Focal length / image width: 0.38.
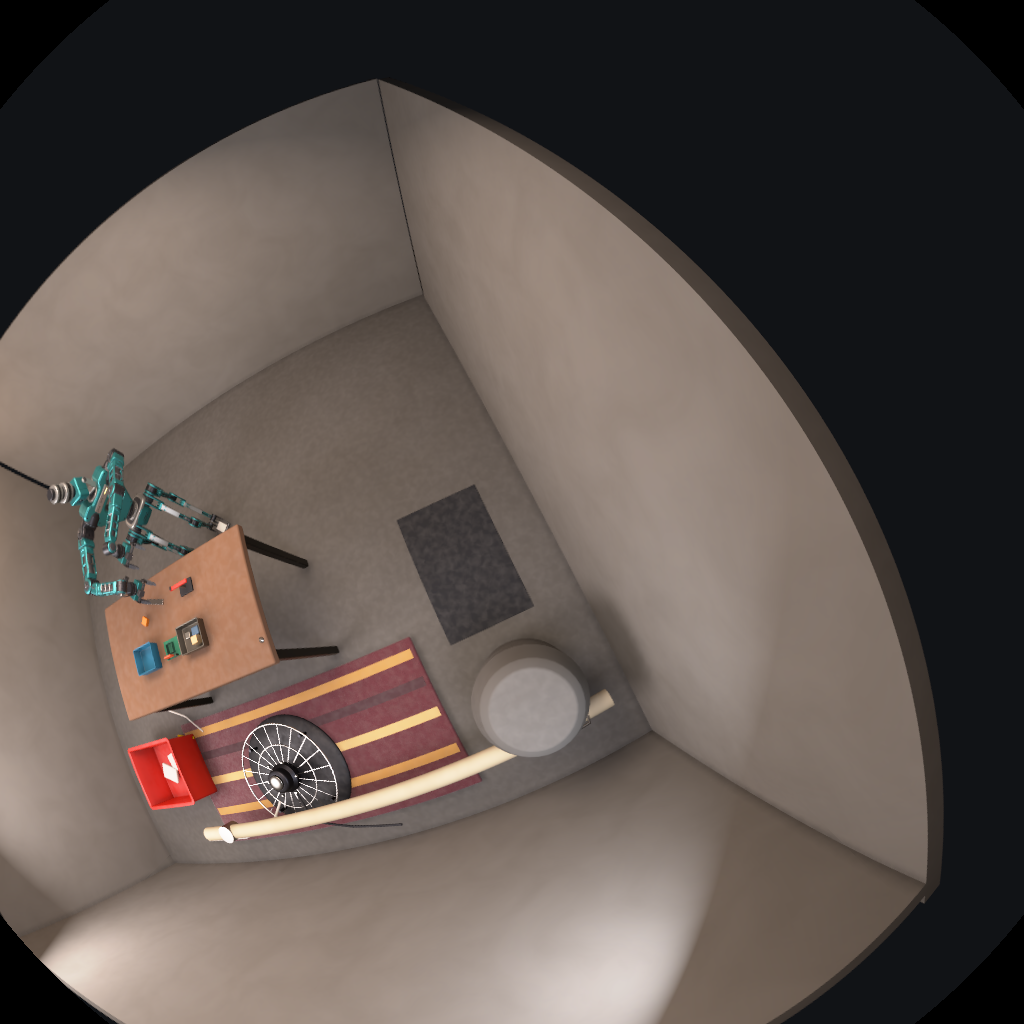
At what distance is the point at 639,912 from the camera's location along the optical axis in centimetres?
67.8

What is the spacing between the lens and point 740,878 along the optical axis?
2.025 feet

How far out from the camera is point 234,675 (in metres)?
1.38

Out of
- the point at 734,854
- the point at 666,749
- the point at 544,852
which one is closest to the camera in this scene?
the point at 734,854

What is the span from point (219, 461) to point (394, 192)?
7.993ft

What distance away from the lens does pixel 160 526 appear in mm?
2389

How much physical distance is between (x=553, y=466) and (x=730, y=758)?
1.43 meters

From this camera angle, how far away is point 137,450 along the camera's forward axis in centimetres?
253.5

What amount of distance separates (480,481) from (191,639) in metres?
1.92

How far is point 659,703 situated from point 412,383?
2604 millimetres

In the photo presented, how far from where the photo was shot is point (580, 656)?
2.19m

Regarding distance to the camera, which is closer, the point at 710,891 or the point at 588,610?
the point at 710,891

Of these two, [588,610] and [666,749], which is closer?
[666,749]

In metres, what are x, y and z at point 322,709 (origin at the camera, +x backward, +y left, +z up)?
(-2.041, 1.183, -1.233)

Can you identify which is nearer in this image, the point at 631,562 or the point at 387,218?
the point at 631,562

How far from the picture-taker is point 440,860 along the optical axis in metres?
1.42

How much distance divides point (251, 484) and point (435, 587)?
5.393 ft

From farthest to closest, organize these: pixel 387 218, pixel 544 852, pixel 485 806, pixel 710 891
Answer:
1. pixel 387 218
2. pixel 485 806
3. pixel 544 852
4. pixel 710 891

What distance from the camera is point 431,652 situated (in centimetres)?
219.3

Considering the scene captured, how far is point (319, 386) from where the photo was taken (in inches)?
107.38

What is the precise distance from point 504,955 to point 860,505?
1.50 metres

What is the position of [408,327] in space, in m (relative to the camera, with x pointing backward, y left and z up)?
(-2.885, 0.844, 1.504)

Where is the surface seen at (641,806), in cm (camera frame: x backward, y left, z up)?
(-129.7, -55.9, -127.0)
